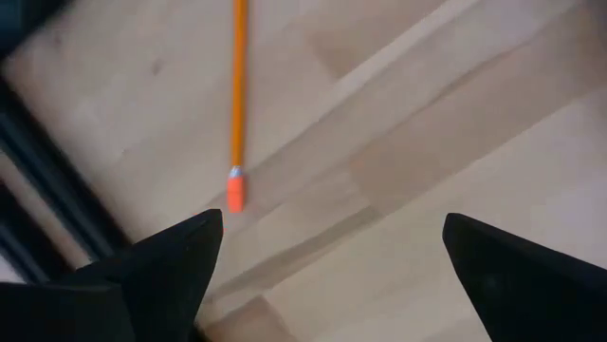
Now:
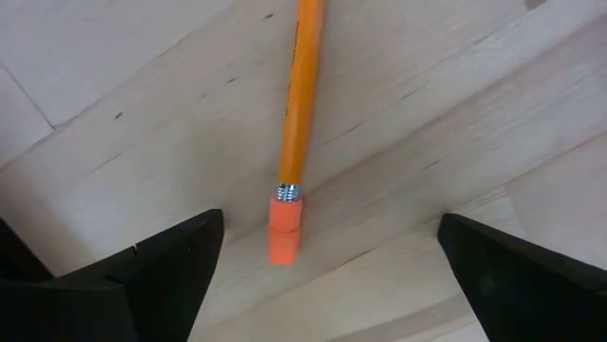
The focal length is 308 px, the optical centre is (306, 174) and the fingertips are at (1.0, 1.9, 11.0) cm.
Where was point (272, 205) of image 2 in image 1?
[228, 178]
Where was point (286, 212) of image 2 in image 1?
[235, 181]
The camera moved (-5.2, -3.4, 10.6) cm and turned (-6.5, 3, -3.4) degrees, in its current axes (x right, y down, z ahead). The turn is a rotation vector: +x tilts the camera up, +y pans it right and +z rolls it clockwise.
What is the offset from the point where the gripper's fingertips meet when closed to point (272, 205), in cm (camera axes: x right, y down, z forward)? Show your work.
Match in image 1: (228, 178)
Lens distortion: small
Without the rotation = (228, 178) rotated by (6.5, -3, 3.4) degrees = (211, 138)
Parallax in y = 138 − 205 = -67 px
Pixels from centre = 138 − 174 = -36 px
Depth = (focal length × move down − pixels from centre × move ahead) ÷ parallax = (308 × (-3.4) − (-36) × 10.6) ÷ (-67) = (-1047.2 − (-381.6)) ÷ (-67) = -665.6 ÷ (-67) = 9.9 cm
Right of the camera = (x − centre x) × depth ÷ focal length = (272 − 306) × 9.9 ÷ 308 = -1.1 cm
Down from the camera = (y − centre y) × depth ÷ focal length = (205 − 174) × 9.9 ÷ 308 = 1.0 cm
Offset = (right, down, depth) − fingertips = (-1.1, 1.0, 9.9) − (1.0, 1.9, 11.0) = (-2.1, -0.9, -1.1) cm
Would the fingertips close on that exact spot? maybe
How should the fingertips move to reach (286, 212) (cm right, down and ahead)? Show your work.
Match in image 1: (235, 181)
Lens distortion: small
Without the rotation = (235, 181) rotated by (6.5, -3, 3.4) degrees = (218, 141)
Parallax in y = 141 − 212 = -71 px
Pixels from centre = 141 − 174 = -33 px
Depth = (focal length × move down − pixels from centre × move ahead) ÷ parallax = (308 × (-3.4) − (-33) × 10.6) ÷ (-71) = (-1047.2 − (-349.8)) ÷ (-71) = -697.4 ÷ (-71) = 9.8 cm
Right of the camera = (x − centre x) × depth ÷ focal length = (286 − 306) × 9.8 ÷ 308 = -0.6 cm
Down from the camera = (y − centre y) × depth ÷ focal length = (212 − 174) × 9.8 ÷ 308 = 1.2 cm
Offset = (right, down, depth) − fingertips = (-0.6, 1.2, 9.8) − (1.0, 1.9, 11.0) = (-1.6, -0.7, -1.2) cm
Would the fingertips close on that exact spot? maybe
